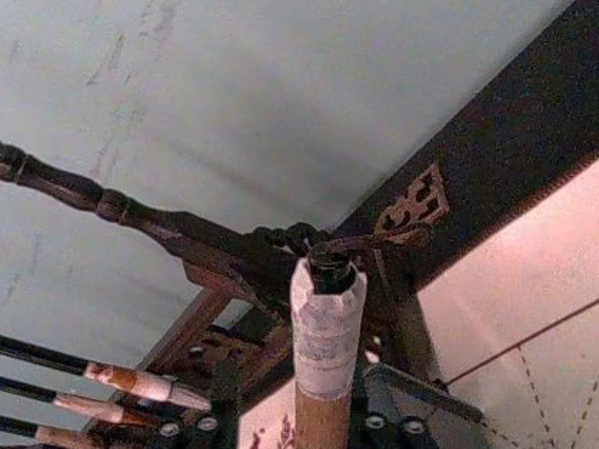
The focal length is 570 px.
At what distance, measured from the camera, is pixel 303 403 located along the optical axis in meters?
0.129

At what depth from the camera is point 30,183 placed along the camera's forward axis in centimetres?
20.1

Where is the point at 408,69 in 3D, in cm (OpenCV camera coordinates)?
(5.9, -8.6, 31.1)

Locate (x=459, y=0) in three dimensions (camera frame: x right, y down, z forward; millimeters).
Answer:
(80, -112, 282)

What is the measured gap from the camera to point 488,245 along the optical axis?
26.8cm

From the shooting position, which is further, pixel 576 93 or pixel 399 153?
pixel 399 153

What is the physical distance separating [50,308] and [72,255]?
83 mm

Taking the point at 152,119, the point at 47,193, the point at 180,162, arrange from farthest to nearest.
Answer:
1. the point at 180,162
2. the point at 152,119
3. the point at 47,193

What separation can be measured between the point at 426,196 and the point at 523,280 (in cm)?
9.2

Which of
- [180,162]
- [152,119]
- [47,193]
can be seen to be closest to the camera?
[47,193]

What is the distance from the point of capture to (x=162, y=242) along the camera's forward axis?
22.6 centimetres

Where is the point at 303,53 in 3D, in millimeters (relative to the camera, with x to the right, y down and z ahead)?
(2, -92, 300)

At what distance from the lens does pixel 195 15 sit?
278 mm

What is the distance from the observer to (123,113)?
1.054 ft

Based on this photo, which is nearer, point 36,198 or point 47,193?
point 47,193

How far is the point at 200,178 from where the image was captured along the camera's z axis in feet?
1.196

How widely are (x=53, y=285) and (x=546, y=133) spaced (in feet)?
1.221

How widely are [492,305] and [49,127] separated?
10.32 inches

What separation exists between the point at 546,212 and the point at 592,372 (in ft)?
0.227

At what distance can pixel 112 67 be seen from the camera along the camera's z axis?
0.298 m

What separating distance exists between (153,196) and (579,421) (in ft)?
0.897

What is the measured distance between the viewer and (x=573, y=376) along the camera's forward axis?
0.212 m

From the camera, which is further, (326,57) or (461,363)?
(326,57)
